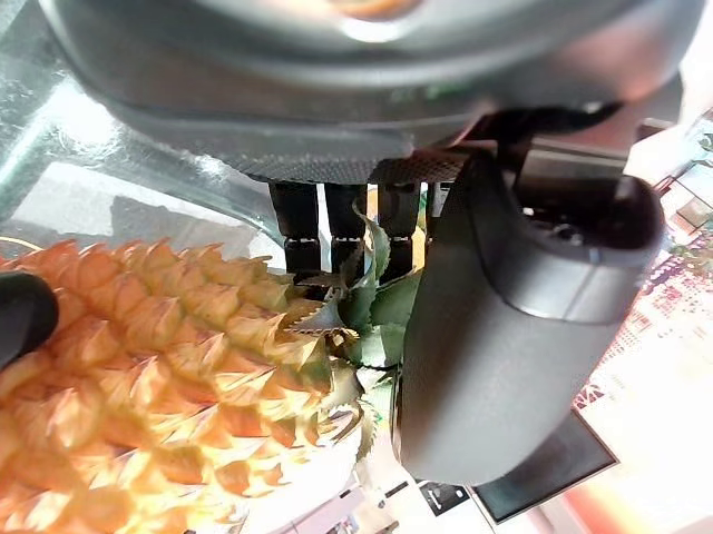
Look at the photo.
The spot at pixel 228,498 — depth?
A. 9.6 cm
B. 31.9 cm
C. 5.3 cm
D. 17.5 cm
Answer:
A
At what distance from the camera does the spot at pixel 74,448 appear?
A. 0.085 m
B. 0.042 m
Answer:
A
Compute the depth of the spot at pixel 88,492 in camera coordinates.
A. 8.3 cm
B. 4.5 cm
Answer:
A
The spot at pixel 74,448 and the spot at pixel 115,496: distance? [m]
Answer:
0.016 m
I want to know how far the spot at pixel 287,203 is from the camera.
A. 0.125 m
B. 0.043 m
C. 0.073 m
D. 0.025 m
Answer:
A
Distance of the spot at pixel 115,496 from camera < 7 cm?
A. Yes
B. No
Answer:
B
